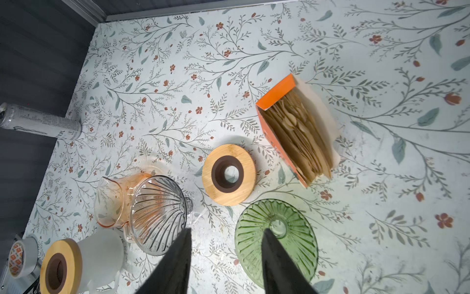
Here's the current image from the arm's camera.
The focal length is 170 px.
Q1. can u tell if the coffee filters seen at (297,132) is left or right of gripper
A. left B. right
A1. B

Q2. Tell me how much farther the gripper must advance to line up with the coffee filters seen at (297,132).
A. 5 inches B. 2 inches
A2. A

